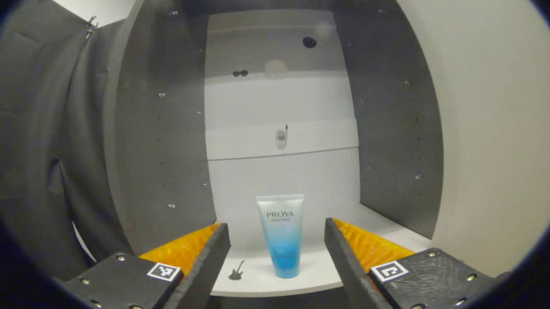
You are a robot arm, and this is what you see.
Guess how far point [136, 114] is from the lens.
19.1cm
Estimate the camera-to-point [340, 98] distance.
46.4cm
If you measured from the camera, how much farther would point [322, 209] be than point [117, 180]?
31.5cm
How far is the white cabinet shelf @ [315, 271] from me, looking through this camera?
23.4cm
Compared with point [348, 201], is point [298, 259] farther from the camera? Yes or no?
no
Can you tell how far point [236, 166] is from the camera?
44.9cm
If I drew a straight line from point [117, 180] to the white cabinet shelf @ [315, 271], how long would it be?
27.2cm
